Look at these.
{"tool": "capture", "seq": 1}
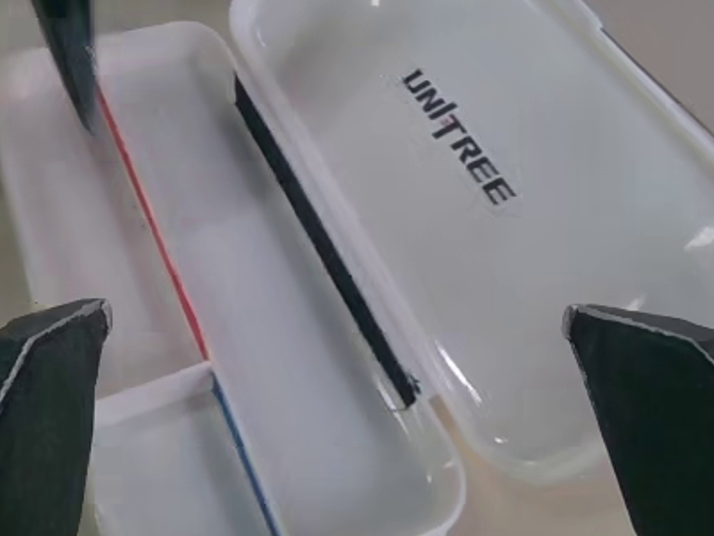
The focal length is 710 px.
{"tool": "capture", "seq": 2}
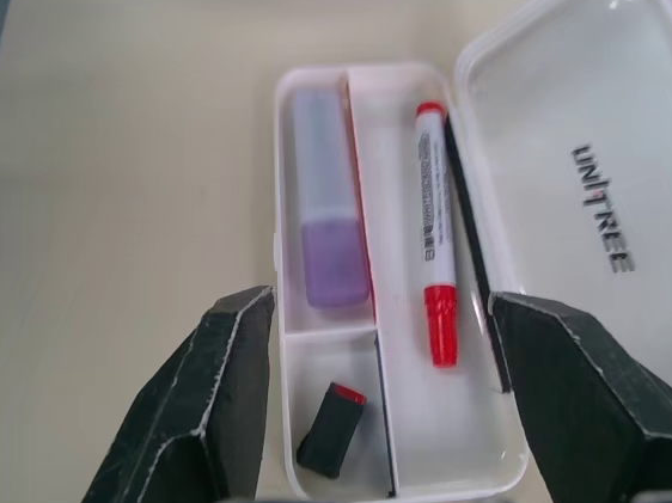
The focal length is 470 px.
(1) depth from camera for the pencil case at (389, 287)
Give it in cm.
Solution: ~20.8 centimeters
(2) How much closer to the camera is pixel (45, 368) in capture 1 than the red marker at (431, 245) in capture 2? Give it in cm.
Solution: 13.1 centimeters
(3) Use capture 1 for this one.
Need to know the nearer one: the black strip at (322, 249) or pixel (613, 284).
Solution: pixel (613, 284)
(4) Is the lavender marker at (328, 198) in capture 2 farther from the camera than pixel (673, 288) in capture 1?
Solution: yep
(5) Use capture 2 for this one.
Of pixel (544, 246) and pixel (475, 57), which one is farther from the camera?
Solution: pixel (475, 57)
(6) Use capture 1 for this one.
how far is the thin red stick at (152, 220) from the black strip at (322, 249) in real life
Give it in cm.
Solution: ~5.7 centimeters
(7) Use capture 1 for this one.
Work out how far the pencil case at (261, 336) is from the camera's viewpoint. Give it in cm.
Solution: ~21.4 centimeters
